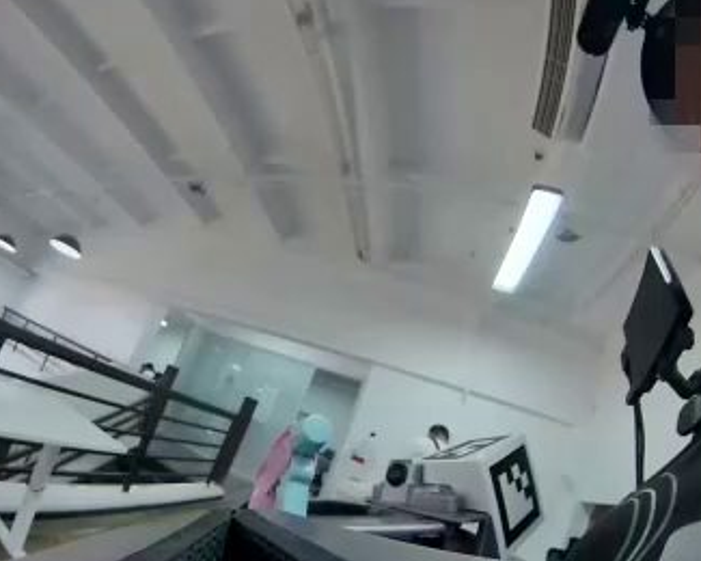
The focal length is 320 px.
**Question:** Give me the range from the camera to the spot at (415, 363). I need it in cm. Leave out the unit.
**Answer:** 394.1

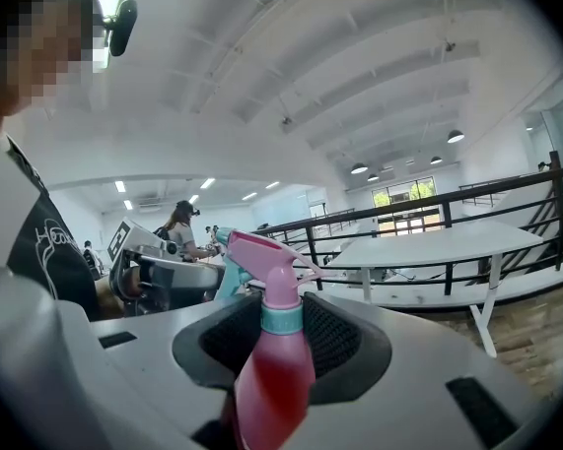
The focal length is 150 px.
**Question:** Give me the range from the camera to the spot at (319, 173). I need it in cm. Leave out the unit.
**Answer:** 588.3

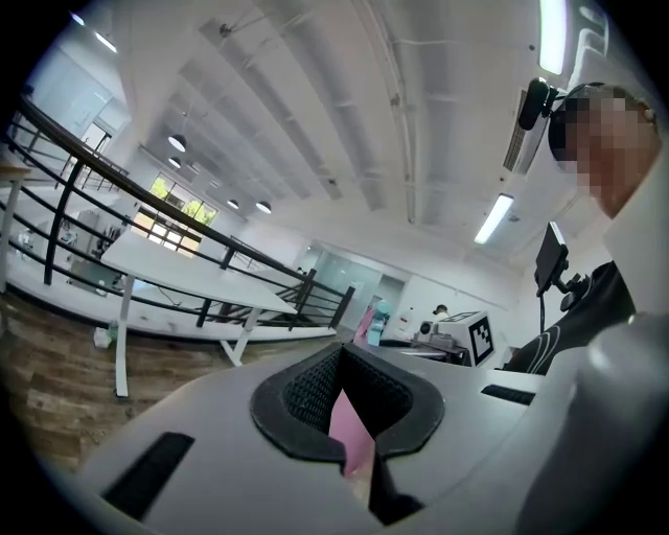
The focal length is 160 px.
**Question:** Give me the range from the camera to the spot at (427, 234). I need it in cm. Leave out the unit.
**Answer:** 385.4

